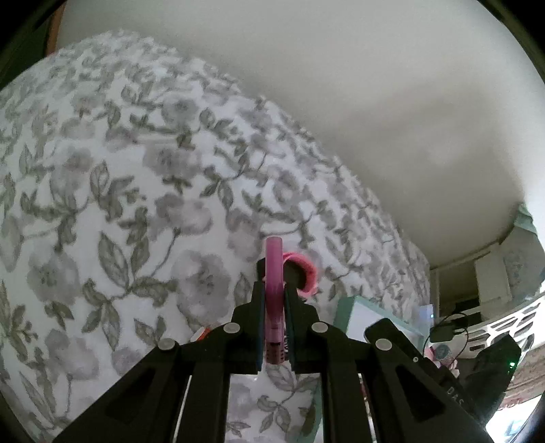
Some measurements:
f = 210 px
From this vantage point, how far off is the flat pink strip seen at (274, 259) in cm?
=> 12.8
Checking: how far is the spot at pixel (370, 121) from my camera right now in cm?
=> 38.9
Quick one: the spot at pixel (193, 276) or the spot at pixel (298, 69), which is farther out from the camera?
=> spot at pixel (298, 69)
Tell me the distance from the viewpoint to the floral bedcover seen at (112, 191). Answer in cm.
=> 17.8
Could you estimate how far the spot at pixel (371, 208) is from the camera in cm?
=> 44.2
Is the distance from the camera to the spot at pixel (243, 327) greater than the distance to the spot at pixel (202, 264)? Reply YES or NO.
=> NO
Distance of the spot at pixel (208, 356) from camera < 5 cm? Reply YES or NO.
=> NO
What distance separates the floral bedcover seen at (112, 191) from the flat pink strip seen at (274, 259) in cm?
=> 19.4
